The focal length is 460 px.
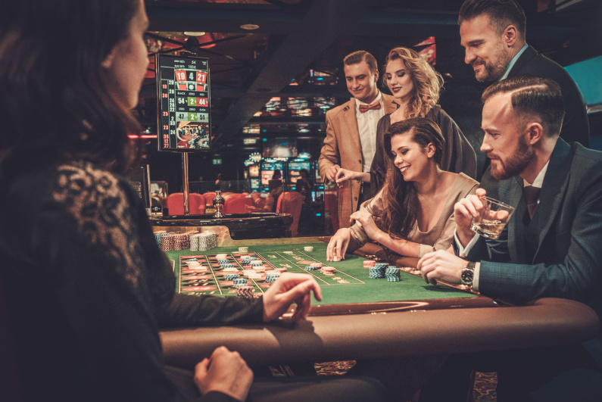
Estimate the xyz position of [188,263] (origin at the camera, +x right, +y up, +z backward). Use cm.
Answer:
(-55, -31, -227)

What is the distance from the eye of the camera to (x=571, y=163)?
1.51 metres

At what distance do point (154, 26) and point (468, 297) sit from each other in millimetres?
5088

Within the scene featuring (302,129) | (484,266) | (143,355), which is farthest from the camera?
(302,129)

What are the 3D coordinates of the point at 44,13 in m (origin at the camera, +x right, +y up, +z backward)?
(-0.38, 0.28, -0.69)

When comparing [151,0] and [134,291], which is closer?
[134,291]

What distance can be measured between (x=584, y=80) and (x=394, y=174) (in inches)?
153

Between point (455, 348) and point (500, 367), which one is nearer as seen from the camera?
point (455, 348)

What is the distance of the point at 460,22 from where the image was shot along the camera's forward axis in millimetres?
2672

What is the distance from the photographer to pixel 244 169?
24.4 metres

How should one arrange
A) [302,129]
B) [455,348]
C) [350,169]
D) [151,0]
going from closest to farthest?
[455,348]
[350,169]
[151,0]
[302,129]

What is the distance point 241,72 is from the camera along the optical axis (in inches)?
348

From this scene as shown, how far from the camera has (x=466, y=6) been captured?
2576 mm

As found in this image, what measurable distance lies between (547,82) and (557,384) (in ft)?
3.29

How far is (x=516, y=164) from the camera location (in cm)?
167

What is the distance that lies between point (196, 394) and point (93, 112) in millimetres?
625

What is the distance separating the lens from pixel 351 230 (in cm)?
259

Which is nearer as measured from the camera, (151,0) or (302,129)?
(151,0)

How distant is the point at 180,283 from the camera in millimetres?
1781

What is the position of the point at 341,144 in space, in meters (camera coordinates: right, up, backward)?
(0.37, 0.50, -4.15)

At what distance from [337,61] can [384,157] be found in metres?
5.17

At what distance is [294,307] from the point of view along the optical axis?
1.35 meters

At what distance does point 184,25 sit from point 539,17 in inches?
178
